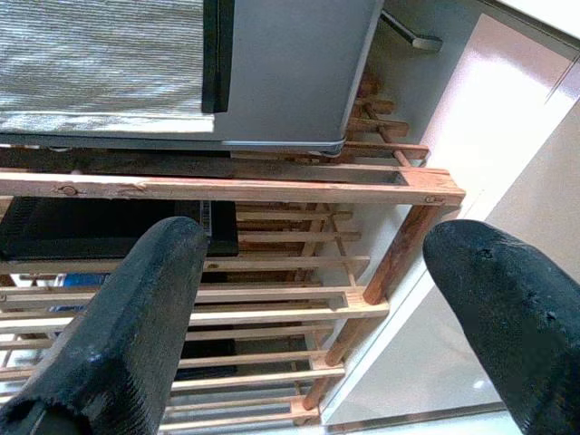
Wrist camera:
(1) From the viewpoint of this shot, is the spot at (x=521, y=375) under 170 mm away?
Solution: yep
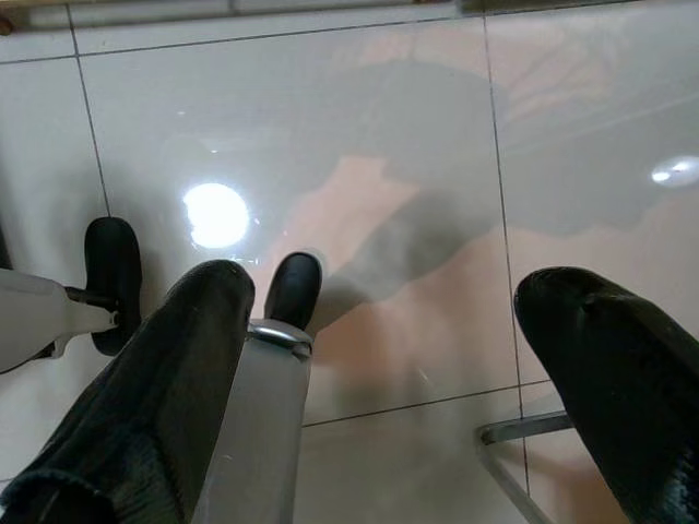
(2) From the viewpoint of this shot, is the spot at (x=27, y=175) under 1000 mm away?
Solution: yep
